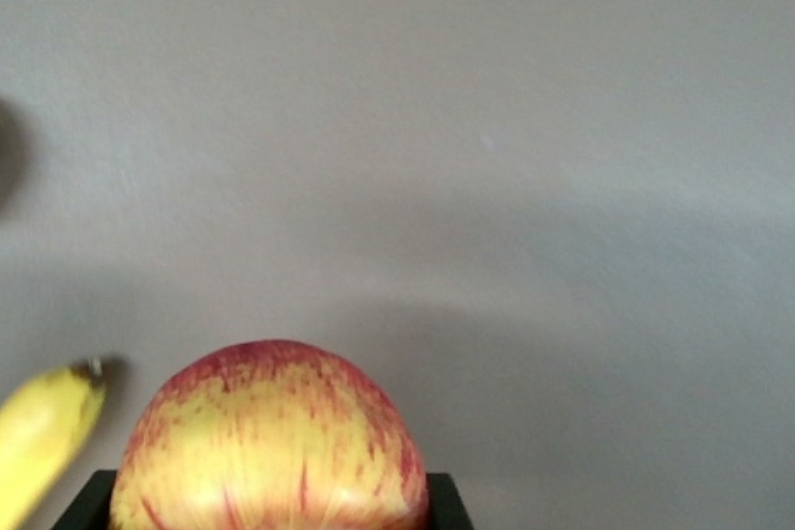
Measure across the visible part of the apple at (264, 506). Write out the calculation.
Real span ≈ 6.1 cm
Edges: (110, 506), (426, 506)
Span in the image = 426 - 110 = 316 px
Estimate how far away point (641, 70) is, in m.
0.281
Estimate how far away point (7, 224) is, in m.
0.285
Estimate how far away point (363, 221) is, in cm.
28.7
